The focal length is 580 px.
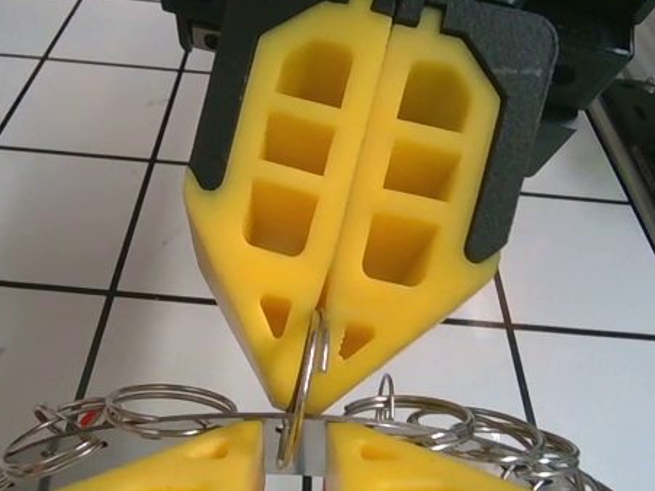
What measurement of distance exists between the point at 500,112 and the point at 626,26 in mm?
55

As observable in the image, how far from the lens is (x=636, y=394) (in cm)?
28.0

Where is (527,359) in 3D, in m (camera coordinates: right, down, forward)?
(0.097, 0.055, 0.285)

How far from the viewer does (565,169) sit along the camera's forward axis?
387 mm

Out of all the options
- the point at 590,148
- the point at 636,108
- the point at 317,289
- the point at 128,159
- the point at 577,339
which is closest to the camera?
the point at 317,289

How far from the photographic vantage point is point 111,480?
70mm

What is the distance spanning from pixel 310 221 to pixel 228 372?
7.08 inches

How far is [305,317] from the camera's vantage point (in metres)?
0.09

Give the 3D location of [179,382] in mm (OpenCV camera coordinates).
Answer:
(-66, 61, 253)

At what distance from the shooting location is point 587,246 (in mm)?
342

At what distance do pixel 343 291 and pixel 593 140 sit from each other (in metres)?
0.38

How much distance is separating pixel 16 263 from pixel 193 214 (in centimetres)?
23.7

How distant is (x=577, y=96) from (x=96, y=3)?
0.44m

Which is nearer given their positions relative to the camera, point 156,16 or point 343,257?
point 343,257

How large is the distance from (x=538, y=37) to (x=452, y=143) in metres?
0.02

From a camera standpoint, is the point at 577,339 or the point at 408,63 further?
the point at 577,339

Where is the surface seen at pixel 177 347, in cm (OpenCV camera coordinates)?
(-7.0, 4.8, 26.3)

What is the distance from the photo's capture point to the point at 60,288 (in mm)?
276

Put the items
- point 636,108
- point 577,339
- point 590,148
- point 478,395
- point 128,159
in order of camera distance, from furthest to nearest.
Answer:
point 636,108 > point 590,148 > point 128,159 > point 577,339 > point 478,395

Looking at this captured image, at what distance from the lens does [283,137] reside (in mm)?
94

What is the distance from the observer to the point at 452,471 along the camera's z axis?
0.07 m

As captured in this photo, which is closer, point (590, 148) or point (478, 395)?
point (478, 395)

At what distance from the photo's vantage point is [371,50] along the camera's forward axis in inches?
3.56
